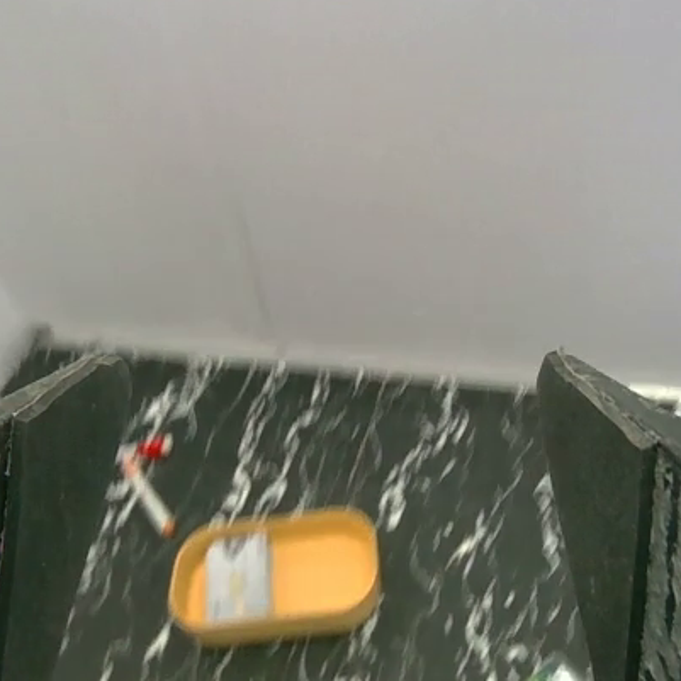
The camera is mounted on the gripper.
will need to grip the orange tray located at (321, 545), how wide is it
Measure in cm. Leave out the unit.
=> 11.5
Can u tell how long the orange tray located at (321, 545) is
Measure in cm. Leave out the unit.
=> 19.2
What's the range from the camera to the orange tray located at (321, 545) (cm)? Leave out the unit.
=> 71.7
